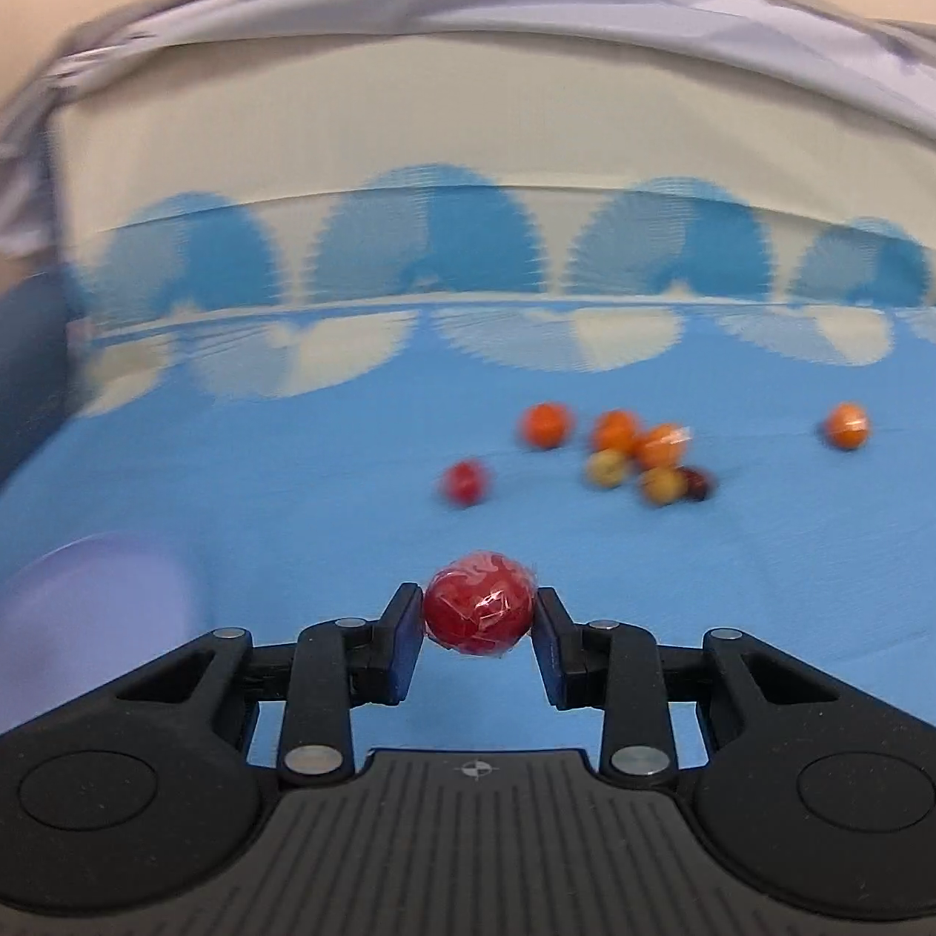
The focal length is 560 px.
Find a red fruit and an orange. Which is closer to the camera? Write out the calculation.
Red fruit: pixel (476, 606), depth ≈ 12.8 cm
Orange: pixel (547, 425), depth ≈ 40.4 cm
Comparison: 12.8 < 40.4
Closer to the camera: red fruit
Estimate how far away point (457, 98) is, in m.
0.503
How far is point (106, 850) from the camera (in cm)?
3.5
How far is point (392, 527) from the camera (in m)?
0.361
